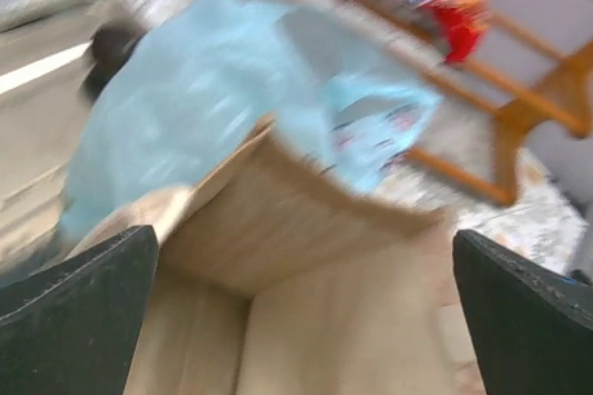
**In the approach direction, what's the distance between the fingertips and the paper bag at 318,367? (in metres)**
0.062

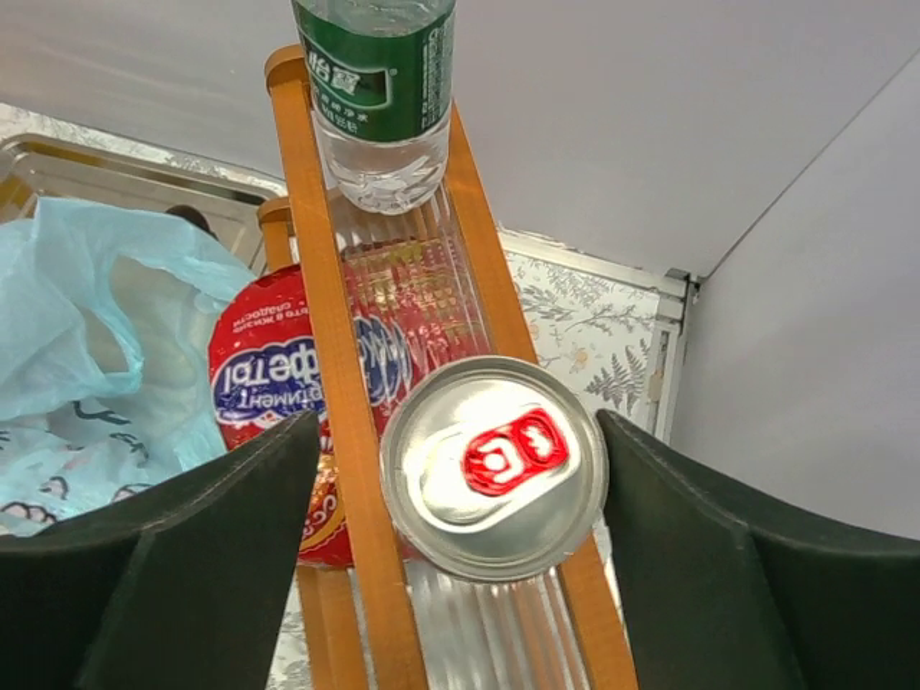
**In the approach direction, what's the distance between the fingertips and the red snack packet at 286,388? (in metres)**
0.120

